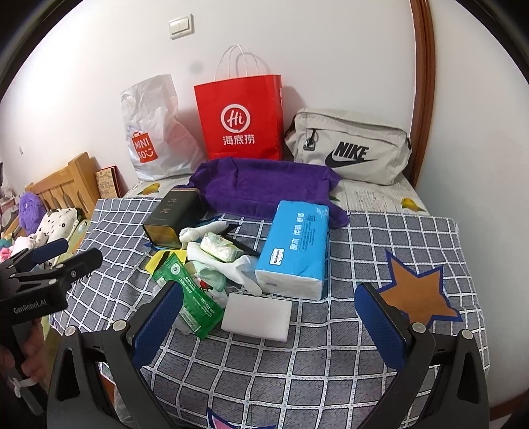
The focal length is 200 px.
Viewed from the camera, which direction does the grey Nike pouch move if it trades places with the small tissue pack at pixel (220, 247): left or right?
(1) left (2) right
1
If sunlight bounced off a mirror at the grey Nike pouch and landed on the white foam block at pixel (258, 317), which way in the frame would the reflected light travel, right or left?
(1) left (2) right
1
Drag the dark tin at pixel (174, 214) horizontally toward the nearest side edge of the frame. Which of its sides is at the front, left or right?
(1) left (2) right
1
